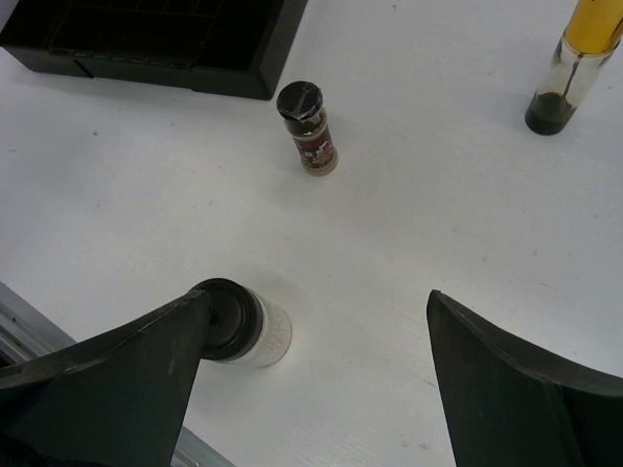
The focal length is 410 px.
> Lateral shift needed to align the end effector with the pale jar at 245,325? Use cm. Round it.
6 cm to the left.
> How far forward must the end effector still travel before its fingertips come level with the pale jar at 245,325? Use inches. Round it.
3 in.
